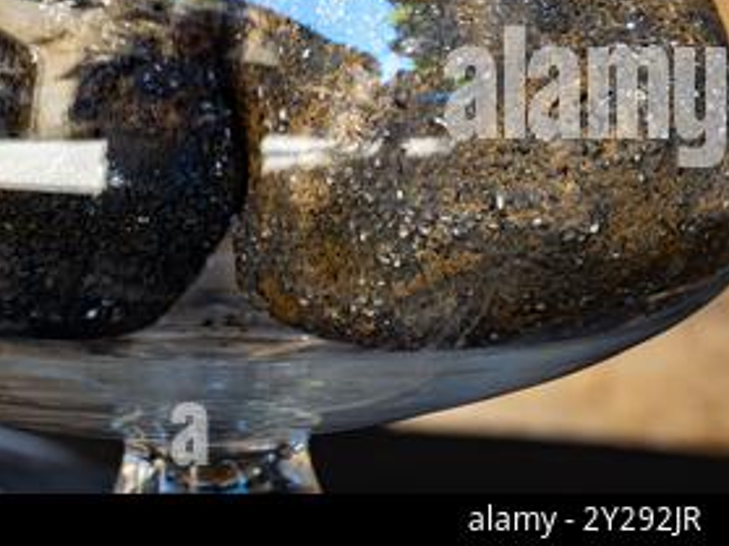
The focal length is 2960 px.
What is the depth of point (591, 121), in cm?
42.2
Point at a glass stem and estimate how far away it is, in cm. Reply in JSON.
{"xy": [218, 468], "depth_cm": 46.8}
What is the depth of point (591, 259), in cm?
42.4
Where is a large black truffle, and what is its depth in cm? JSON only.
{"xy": [388, 90], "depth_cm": 41.6}
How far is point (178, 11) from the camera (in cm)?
42.3
